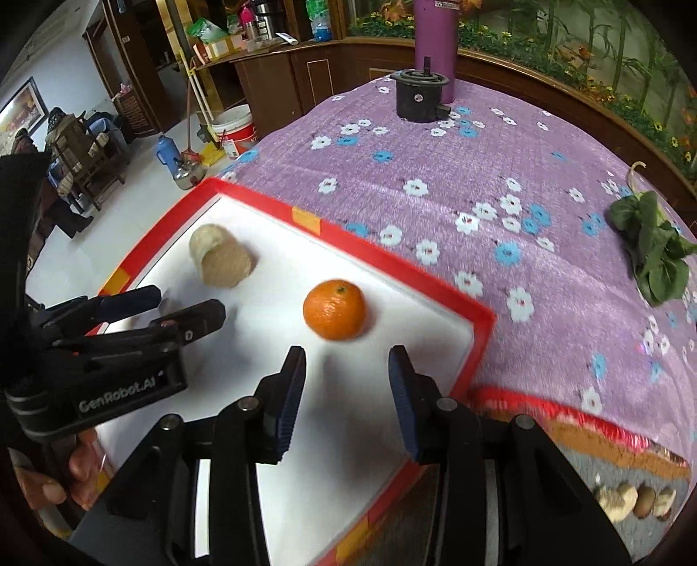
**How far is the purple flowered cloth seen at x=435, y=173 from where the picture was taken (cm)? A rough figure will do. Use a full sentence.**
The purple flowered cloth seen at x=435, y=173 lies at roughly 23 cm from the camera.

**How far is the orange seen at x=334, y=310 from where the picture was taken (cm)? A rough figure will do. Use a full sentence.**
The orange seen at x=334, y=310 is at a depth of 13 cm.

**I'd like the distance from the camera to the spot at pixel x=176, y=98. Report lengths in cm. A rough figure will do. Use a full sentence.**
Relative to the camera, the spot at pixel x=176, y=98 sits at a depth of 245 cm.

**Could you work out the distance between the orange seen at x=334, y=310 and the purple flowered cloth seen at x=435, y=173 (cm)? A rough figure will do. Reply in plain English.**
Straight-line distance, the orange seen at x=334, y=310 to the purple flowered cloth seen at x=435, y=173: 17 cm.

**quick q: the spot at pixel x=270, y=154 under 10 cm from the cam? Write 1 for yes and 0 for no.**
0

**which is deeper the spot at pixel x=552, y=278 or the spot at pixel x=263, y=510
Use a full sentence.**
Of the pair the spot at pixel x=552, y=278 and the spot at pixel x=263, y=510, the one farther out is the spot at pixel x=552, y=278.

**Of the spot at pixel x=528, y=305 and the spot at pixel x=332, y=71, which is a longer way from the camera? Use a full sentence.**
Of the spot at pixel x=528, y=305 and the spot at pixel x=332, y=71, the one sitting further away is the spot at pixel x=332, y=71.

